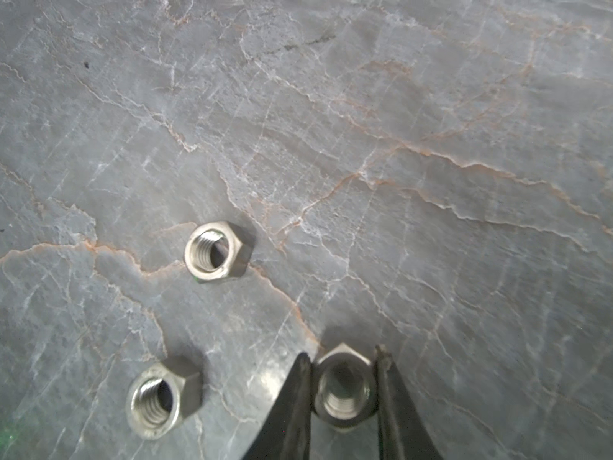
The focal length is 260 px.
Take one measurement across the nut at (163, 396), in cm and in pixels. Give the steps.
True size ≈ 2.3 cm
Edges: (145, 370), (181, 422)
Size in the image = √((181 - 145)² + (422 - 370)²) = 63 px
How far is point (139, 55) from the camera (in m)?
0.15
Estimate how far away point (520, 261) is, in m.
0.10
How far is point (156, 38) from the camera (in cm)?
15.3
